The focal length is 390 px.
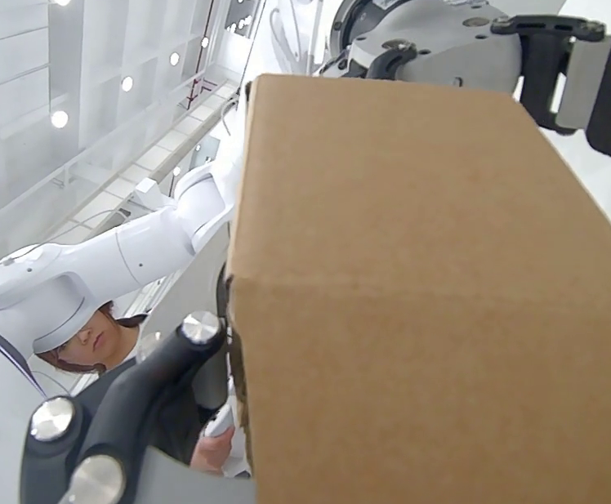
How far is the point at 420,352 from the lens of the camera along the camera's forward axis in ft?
0.213

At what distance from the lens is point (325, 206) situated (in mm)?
79

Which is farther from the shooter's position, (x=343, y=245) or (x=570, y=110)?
(x=570, y=110)

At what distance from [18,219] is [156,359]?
217.24 inches

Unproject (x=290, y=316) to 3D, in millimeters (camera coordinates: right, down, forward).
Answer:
(-3, 10, 64)

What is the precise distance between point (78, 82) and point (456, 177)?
532.0 cm

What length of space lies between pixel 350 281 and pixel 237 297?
1.9cm

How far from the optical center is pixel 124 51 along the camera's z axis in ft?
15.082

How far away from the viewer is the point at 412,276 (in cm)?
7.0

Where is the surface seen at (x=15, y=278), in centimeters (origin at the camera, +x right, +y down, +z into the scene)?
(-36.9, 3.4, 45.9)

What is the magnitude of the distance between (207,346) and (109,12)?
5.532 meters

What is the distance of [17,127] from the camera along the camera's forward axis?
3867 mm

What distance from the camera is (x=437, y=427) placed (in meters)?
0.062

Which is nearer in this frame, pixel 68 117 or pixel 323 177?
pixel 323 177

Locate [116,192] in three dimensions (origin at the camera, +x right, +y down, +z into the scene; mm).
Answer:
(-2846, -923, 5542)

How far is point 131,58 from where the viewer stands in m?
4.821

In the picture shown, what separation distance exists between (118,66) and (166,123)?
158.1 cm

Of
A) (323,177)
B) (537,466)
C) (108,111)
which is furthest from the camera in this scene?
(108,111)

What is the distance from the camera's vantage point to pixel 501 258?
0.247ft

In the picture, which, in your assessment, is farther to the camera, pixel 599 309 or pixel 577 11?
pixel 577 11

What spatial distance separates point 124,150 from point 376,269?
6.482m

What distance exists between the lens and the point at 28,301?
468mm

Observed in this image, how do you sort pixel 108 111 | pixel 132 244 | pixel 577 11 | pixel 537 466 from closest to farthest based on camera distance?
pixel 537 466, pixel 577 11, pixel 132 244, pixel 108 111
